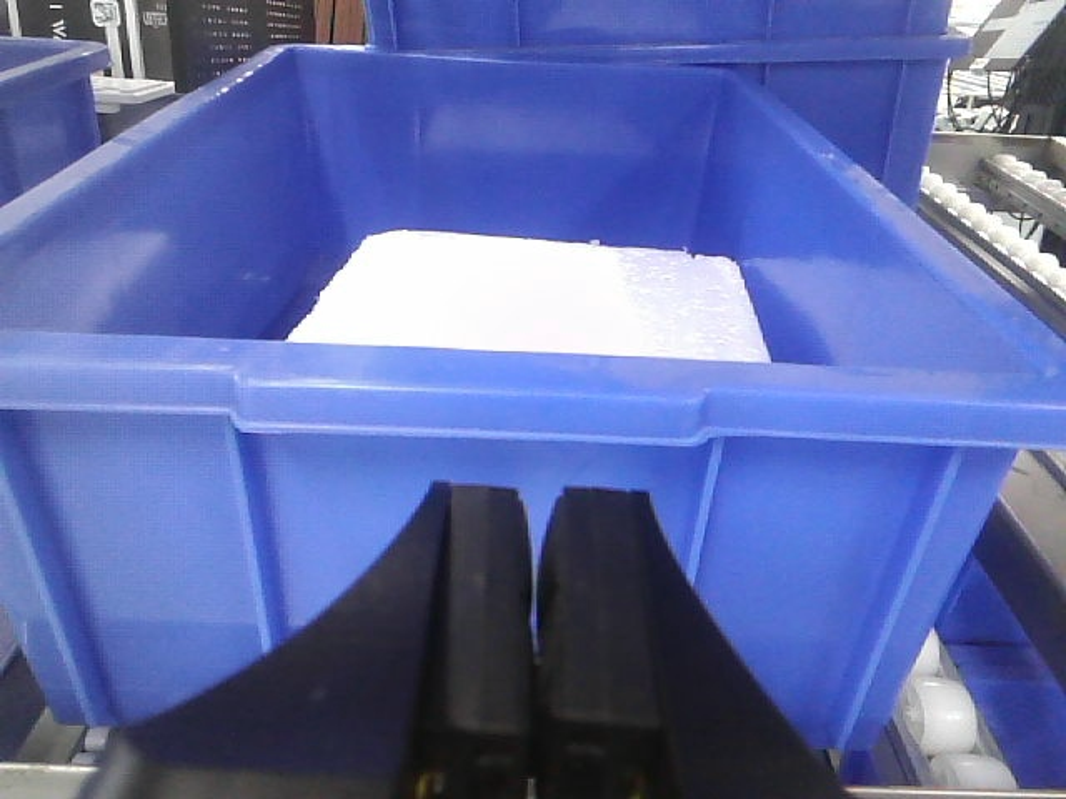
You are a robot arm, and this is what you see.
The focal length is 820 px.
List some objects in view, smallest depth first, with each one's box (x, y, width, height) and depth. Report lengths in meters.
blue plastic bin: [0, 48, 1066, 698]; 0.249 m
roller conveyor: [0, 136, 1066, 663]; 0.398 m
white foam block: [288, 231, 482, 132]; 0.495 m
blue plastic bin: [0, 37, 110, 168]; 0.591 m
blue plastic bin: [366, 0, 602, 205]; 0.638 m

